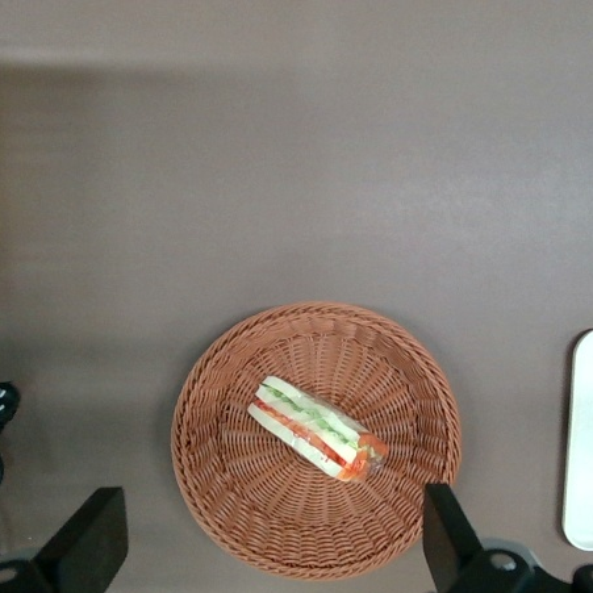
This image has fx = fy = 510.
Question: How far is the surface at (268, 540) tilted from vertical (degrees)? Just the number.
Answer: 30

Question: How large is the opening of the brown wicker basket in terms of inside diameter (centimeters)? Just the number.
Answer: 27.2

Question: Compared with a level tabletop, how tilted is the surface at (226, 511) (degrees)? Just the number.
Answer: 60

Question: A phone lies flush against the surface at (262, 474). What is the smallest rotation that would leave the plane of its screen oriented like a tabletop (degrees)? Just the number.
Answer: 3

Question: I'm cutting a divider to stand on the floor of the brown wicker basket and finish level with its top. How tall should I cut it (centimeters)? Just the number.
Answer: 4.2

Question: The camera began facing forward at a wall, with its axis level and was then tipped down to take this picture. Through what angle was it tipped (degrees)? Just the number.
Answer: 86

